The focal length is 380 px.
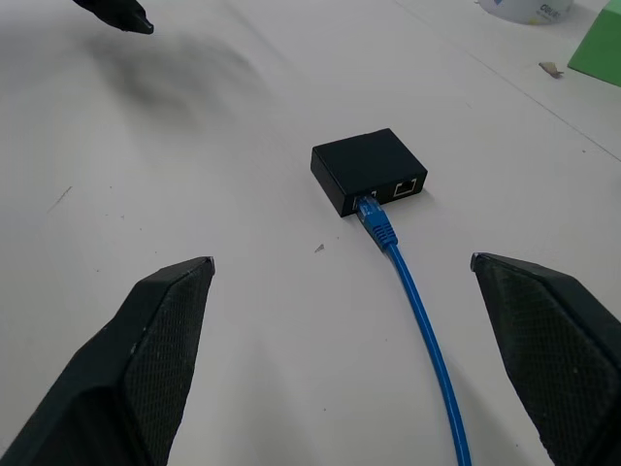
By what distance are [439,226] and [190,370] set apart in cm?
17.2

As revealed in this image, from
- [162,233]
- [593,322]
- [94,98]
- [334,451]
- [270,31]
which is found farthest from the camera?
[270,31]

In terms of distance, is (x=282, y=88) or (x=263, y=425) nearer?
(x=263, y=425)

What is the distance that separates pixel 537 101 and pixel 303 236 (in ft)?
0.800

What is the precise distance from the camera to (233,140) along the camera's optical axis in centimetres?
25.8

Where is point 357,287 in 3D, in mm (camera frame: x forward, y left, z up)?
(191, -26, -28)

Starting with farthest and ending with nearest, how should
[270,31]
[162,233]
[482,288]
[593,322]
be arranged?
[270,31]
[162,233]
[482,288]
[593,322]

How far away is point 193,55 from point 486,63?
26.1 centimetres

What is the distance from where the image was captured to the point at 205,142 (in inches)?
10.02

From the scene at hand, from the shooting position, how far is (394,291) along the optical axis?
19.1 centimetres

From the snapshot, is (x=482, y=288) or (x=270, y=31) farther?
(x=270, y=31)

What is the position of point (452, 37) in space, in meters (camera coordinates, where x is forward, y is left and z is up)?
(0.373, -0.145, 0.192)

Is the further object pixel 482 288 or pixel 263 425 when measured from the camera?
pixel 263 425

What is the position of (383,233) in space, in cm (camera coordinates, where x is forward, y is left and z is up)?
(20.3, -4.2, 0.0)

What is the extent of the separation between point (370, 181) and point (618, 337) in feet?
0.524

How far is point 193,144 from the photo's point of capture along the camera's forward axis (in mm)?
252

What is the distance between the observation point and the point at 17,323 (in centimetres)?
16.9

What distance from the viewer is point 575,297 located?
0.070 metres

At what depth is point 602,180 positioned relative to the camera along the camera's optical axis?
10.04 inches

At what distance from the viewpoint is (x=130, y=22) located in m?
0.254

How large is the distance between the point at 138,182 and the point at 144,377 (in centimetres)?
19.0

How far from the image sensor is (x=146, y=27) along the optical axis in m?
0.258

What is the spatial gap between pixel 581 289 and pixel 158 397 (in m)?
0.081
